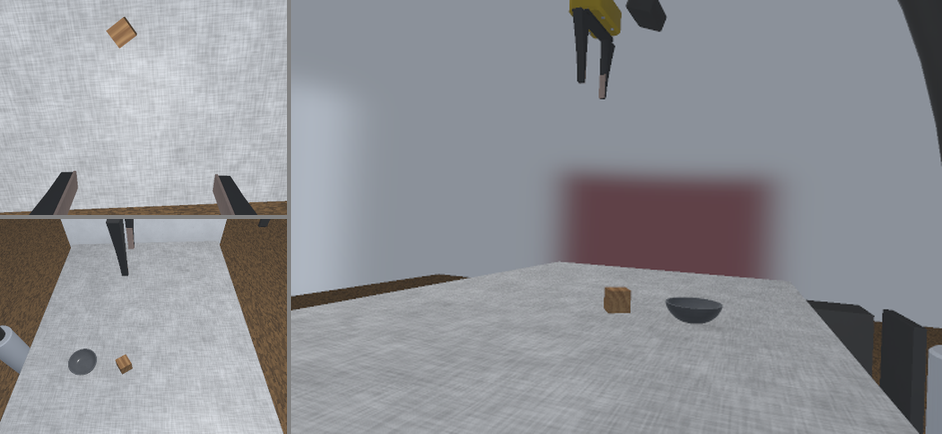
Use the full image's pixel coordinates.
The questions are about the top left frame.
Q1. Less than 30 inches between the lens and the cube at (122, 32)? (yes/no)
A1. Yes.

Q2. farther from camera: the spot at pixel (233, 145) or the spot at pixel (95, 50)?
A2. The spot at pixel (233, 145).

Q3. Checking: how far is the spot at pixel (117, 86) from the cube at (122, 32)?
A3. Around 4.1 inches.

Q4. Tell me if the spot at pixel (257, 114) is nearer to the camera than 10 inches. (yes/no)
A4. No.

